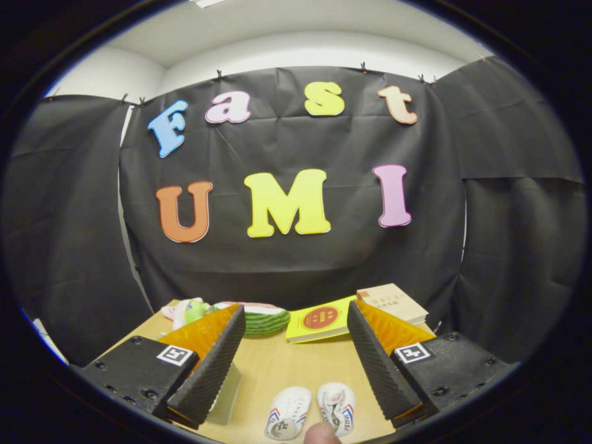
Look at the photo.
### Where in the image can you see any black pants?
No black pants visible.

### Tell me which of point (192, 327) and the small plush toy seen at (185, 310) is more distant from the lens.
small plush toy seen at (185, 310)

### How do point (312, 266) and the wooden table seen at (274, 369) compare, which is closer to the camera?
wooden table seen at (274, 369)

### How far away does the yellow book sit from the point where this was shot (cm)? Digits only.
60.0

### Give a pixel on a green-and-pink watermelon-slice toy, and its distance along the optical axis in cm.
(263, 317), 59.0 cm

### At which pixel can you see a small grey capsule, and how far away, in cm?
Not in frame.

